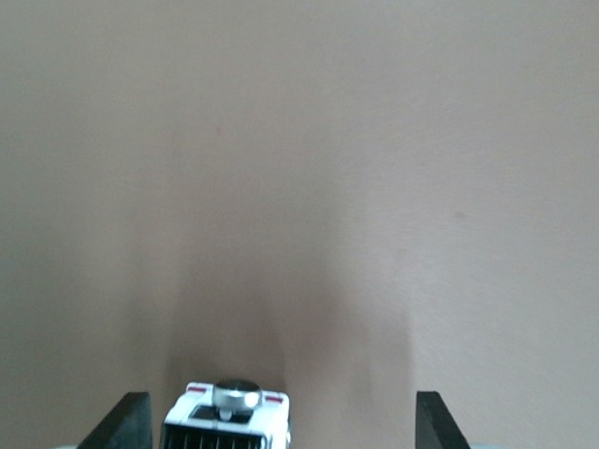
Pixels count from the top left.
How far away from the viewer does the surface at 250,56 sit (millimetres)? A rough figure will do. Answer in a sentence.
The surface at 250,56 appears at a camera distance of 242 millimetres.
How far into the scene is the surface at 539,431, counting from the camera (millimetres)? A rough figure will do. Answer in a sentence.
In camera coordinates, the surface at 539,431 has a depth of 207 millimetres.
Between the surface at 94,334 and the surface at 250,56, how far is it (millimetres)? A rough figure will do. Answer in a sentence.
The segment joining the surface at 250,56 and the surface at 94,334 has a length of 166 millimetres.
